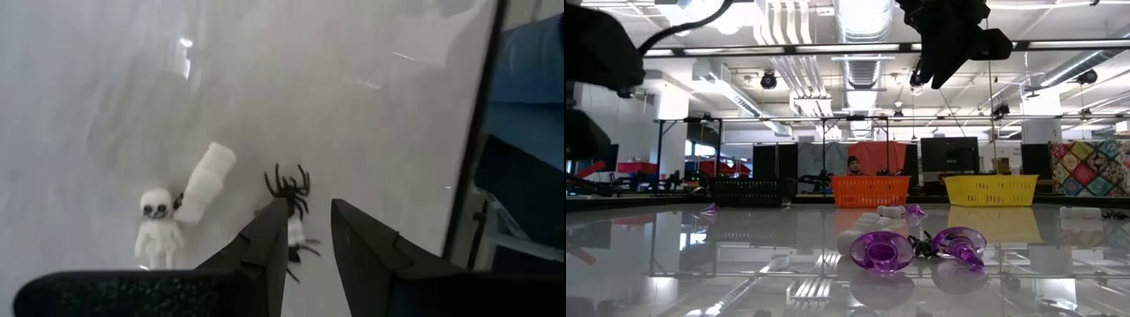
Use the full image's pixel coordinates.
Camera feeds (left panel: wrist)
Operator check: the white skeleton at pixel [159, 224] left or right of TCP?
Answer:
left
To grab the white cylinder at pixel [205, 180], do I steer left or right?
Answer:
left
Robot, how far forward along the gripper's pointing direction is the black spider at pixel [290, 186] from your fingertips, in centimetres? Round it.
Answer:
3
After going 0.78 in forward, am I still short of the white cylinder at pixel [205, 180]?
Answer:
No
